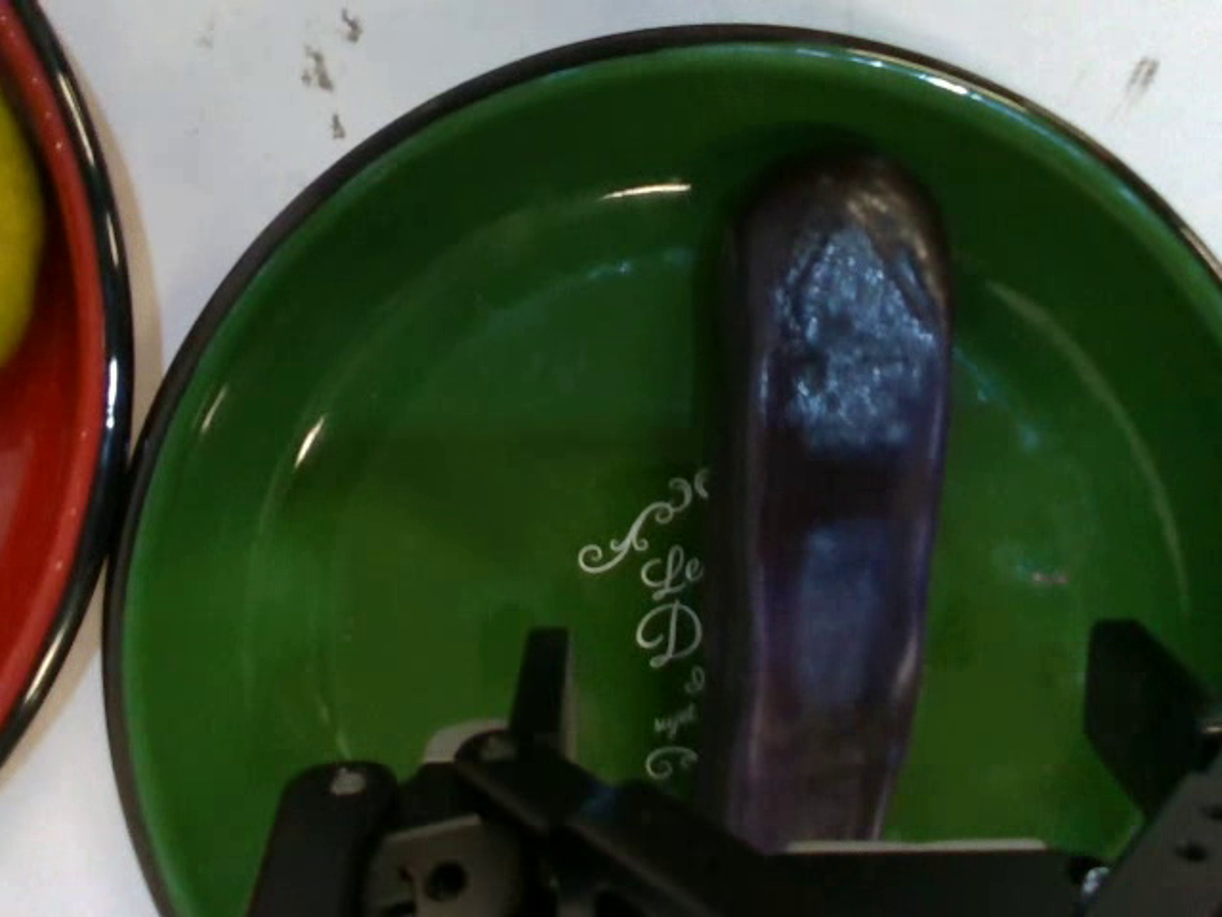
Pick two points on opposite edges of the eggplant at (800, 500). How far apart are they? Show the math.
Real span ≈ 3.9 cm
Edges: (723, 498), (939, 506)
Span in pixels = √((939 − 723)² + (506 − 498)²) = 216 px
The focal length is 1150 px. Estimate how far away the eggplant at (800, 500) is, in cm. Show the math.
Depth = focal length × real span ÷ span in pixels = 1150 × 3.9 ÷ 216 = 20.8 cm
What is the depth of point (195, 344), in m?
0.20
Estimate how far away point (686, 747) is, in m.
0.24
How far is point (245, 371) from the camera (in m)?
0.21
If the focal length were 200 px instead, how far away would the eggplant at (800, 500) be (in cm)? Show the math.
Depth = focal length × real span ÷ span in pixels = 200 × 3.9 ÷ 216 = 3.6 cm
